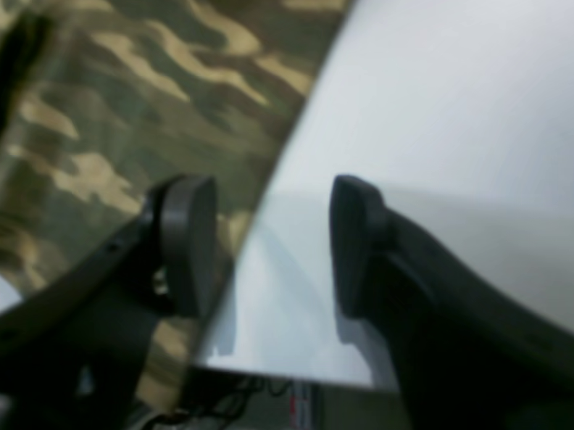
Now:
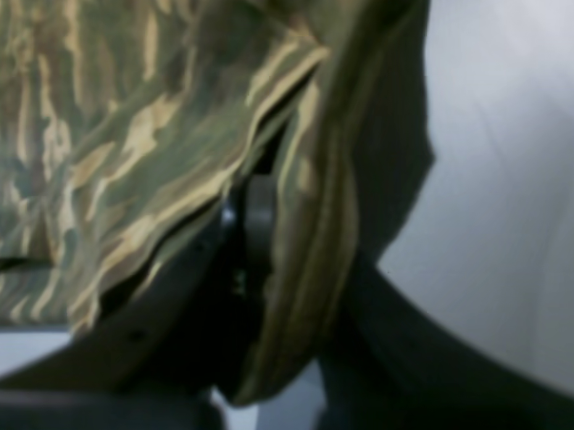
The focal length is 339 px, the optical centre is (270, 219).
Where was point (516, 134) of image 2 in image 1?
out of view
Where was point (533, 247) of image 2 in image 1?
out of view
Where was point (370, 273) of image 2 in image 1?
on the gripper
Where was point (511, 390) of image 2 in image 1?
on the gripper
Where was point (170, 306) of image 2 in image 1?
on the gripper
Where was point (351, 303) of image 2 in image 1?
on the gripper
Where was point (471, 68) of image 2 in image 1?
out of view
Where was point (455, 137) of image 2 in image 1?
out of view
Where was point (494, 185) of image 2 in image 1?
out of view
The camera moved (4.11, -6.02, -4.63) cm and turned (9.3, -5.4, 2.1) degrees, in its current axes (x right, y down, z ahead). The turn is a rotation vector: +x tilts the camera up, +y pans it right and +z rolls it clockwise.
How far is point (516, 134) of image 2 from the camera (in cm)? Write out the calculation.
Same point in image 1: out of view, so can't triangulate
Estimated depth ~ 11.9 cm
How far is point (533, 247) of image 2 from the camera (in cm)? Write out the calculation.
Same point in image 1: out of view, so can't triangulate
Estimated depth ~ 11.3 cm
